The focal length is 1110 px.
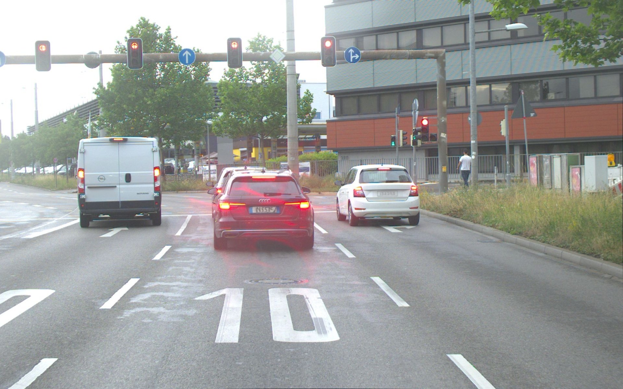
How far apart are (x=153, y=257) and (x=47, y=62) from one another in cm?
2188

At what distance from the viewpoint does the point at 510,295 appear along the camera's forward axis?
506 inches

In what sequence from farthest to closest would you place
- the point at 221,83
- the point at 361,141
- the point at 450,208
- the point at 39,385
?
the point at 361,141 > the point at 221,83 > the point at 450,208 > the point at 39,385

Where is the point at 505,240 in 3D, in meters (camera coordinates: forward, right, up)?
(21.17, 3.73, -0.95)

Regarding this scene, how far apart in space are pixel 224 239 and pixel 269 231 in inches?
37.9

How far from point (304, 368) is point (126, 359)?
57.2 inches

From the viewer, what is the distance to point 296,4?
53.2m

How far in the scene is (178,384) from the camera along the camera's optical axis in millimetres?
7753

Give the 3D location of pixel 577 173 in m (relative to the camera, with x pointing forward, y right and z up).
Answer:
(28.68, 6.92, 0.45)

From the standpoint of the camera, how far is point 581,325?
10.7 metres

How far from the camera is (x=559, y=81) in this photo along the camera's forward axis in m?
74.0

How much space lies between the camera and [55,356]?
29.4 ft

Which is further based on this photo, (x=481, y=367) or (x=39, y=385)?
(x=481, y=367)

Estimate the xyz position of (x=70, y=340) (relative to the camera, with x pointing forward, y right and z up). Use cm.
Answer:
(970, -208, -130)

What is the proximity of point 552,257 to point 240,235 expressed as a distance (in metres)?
5.30

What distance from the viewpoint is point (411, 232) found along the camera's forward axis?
23231 millimetres

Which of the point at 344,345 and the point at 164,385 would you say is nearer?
the point at 164,385

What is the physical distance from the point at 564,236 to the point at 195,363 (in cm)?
1211

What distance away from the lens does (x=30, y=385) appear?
25.3ft

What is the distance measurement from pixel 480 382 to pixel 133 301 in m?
5.45

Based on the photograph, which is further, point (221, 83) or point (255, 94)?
point (221, 83)

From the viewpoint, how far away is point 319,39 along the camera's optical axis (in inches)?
1527

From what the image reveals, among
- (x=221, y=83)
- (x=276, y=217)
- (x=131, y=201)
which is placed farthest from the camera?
(x=221, y=83)
